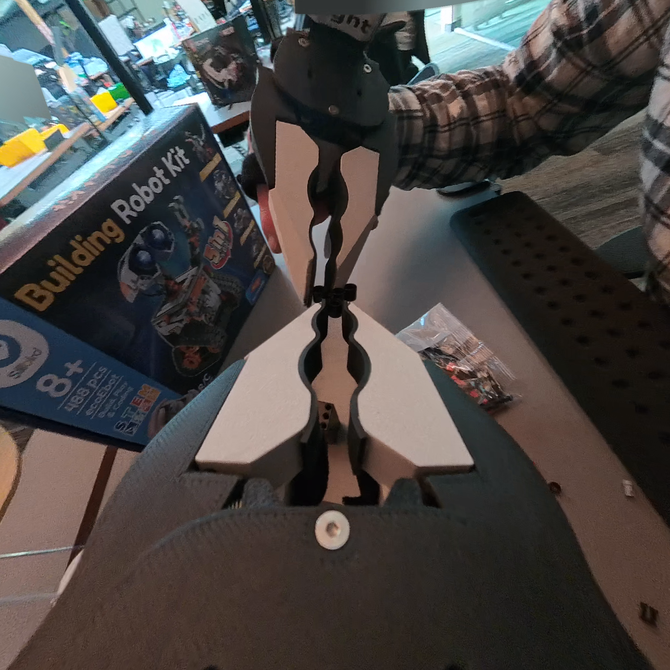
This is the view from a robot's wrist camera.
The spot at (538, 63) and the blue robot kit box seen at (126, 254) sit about 43cm from each other.
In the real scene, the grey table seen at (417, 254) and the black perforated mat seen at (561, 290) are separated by 17cm, point to point.
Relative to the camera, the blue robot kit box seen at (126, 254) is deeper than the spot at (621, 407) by 4cm.
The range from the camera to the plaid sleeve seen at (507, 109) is 30cm.
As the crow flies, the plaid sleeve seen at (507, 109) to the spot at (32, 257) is 45cm.
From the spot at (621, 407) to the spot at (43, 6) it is 711cm.
